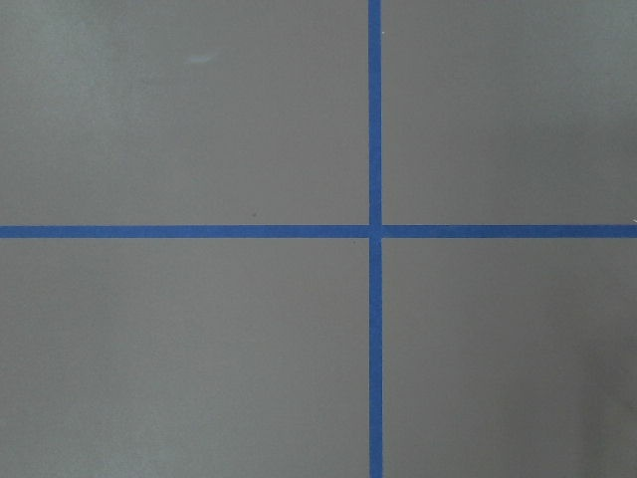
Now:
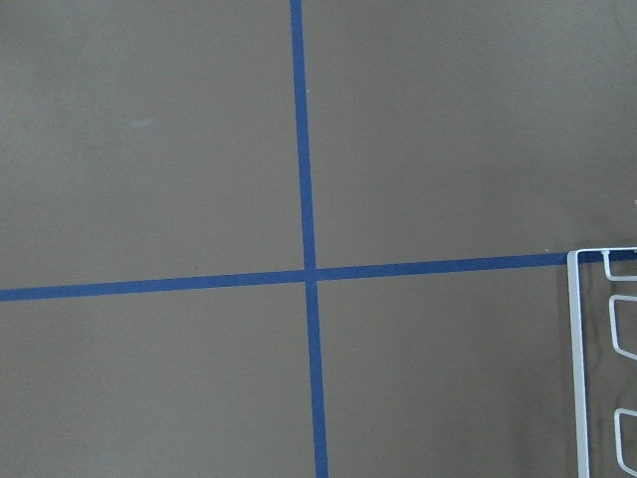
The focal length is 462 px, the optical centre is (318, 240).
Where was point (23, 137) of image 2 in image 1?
[76, 68]
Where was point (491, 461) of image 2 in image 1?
[558, 441]
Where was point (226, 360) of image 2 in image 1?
[280, 316]
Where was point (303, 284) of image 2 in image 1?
[366, 240]
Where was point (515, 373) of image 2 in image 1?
[591, 350]
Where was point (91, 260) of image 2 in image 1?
[142, 201]
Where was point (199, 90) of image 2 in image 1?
[266, 25]
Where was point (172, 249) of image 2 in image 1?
[229, 195]
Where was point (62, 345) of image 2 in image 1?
[109, 288]
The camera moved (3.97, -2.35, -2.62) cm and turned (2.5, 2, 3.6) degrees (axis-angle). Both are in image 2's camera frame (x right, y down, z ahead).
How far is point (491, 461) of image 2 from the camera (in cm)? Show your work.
Match in image 1: (558, 441)
Lens distortion: small
Without the rotation = (558, 441) rotated by (-2.5, -2, -3.6) degrees = (555, 446)
Shift in x = 555 − 491 = 64 px
Pixels from centre = 555 − 318 = 237 px
Depth = (focal length × move right − pixels from centre × move ahead) / shift = (462 × 3.97 − 237 × (-2.62)) / 64 = (1834.14 − (-620.94)) / 64 = 2455.08 / 64 = 38.4 cm
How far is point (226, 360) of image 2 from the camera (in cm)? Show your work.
Match in image 1: (280, 316)
Lens distortion: small
Without the rotation = (280, 316) rotated by (-2.5, -2, -3.6) degrees = (269, 340)
Shift in x = 269 − 226 = 43 px
Pixels from centre = 269 − 318 = -49 px
Depth = (focal length × move right − pixels from centre × move ahead) / shift = (462 × 3.97 − (-49) × (-2.62)) / 43 = (1834.14 − 128.38) / 43 = 1705.76 / 43 = 39.7 cm
